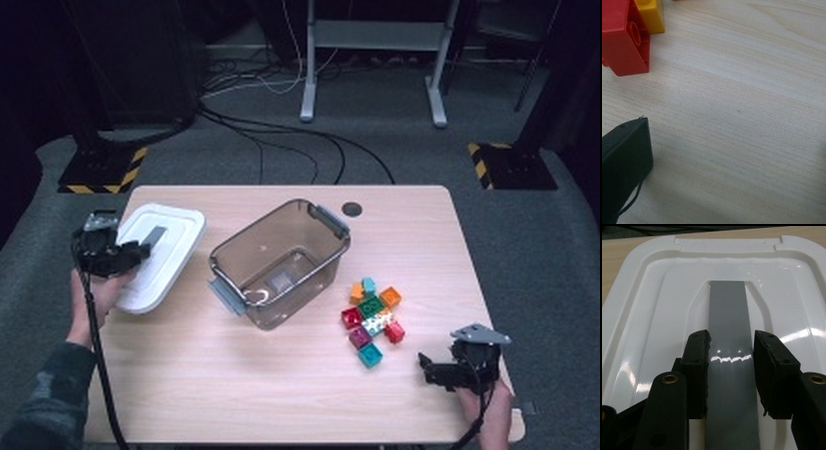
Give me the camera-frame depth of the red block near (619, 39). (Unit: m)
Approx. 0.102 m.
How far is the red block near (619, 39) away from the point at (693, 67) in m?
Approx. 0.042 m.
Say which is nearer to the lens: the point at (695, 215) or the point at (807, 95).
The point at (695, 215).
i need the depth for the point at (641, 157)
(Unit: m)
Approx. 0.076 m.
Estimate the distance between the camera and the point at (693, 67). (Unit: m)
Approx. 0.125 m.
